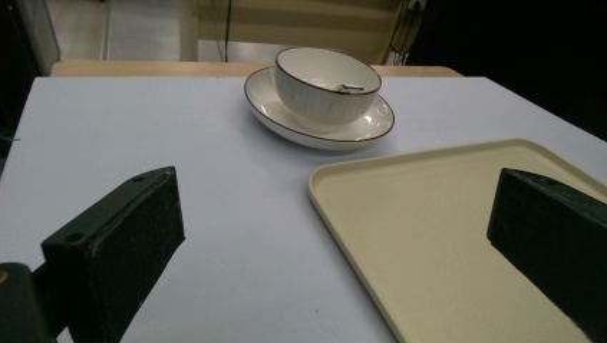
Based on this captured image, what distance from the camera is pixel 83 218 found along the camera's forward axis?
0.206 ft

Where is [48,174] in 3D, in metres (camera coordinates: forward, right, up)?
(0.245, -0.204, -0.002)

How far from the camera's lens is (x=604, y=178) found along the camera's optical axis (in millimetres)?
425

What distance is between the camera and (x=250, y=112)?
0.37 metres

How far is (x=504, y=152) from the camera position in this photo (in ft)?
1.35

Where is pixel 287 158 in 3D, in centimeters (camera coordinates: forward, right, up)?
(31.9, -1.6, 1.3)

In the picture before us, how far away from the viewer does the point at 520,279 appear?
0.25 m

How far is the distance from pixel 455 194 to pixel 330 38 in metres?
1.55

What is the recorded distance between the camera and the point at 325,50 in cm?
37.5

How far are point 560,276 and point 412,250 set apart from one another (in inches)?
7.39

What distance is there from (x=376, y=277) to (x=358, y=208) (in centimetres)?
6.7

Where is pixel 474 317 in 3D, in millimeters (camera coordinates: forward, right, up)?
(218, 120, -103)

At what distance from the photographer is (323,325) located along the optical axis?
196 mm

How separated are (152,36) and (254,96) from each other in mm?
2335

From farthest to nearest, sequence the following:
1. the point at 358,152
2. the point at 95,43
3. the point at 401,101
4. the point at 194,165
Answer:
the point at 95,43 > the point at 401,101 > the point at 358,152 > the point at 194,165

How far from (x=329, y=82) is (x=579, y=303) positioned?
1.118 ft

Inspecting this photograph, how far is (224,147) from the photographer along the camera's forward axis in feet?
1.03

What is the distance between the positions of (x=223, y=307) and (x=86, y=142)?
0.674ft

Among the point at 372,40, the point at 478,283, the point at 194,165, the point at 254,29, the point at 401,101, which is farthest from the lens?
the point at 372,40

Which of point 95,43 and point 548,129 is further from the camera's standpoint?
point 95,43

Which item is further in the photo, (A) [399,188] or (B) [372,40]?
(B) [372,40]

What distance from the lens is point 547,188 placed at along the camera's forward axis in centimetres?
7.6
